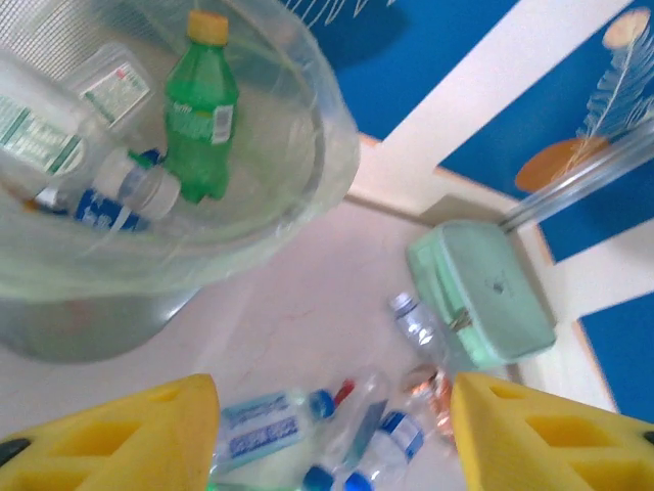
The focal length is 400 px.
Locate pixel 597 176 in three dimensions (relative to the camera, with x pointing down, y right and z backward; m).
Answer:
(-0.126, 0.497, -0.734)

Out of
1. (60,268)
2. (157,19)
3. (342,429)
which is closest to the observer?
(60,268)

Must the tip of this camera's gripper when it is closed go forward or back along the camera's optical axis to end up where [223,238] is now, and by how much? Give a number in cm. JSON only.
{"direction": "forward", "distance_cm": 12.0}

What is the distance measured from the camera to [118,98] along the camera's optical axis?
313 mm

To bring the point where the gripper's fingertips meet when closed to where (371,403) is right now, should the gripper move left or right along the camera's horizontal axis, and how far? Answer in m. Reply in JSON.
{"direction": "right", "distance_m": 0.053}

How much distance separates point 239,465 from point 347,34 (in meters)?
0.490

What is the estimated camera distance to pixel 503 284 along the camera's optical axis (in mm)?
719

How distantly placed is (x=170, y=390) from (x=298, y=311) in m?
0.481

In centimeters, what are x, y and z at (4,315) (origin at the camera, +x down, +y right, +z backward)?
(5.4, -24.6, -30.3)

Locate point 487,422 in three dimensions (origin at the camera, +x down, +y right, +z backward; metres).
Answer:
(0.033, 0.030, -0.074)

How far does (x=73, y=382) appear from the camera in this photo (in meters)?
0.380

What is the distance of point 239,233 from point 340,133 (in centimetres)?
12.5

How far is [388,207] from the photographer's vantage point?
0.794 meters

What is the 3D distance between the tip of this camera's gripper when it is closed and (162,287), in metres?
0.149

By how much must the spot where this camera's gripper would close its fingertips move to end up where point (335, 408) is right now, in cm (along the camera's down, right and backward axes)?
(15.9, 0.8, -38.3)

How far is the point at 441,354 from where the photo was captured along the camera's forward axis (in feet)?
2.033

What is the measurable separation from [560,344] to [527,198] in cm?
29.3

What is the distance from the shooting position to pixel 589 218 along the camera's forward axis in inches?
29.63

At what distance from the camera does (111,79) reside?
0.312 m

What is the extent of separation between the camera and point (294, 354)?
0.525 m

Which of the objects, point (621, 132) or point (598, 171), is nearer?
point (621, 132)

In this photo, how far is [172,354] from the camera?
0.442 metres

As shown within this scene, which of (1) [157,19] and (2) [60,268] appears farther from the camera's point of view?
(1) [157,19]

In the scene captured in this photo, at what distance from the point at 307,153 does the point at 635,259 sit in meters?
0.666

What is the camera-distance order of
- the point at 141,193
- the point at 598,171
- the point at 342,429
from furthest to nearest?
the point at 598,171
the point at 342,429
the point at 141,193

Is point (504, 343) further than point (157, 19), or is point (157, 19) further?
point (504, 343)

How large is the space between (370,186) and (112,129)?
1.624 ft
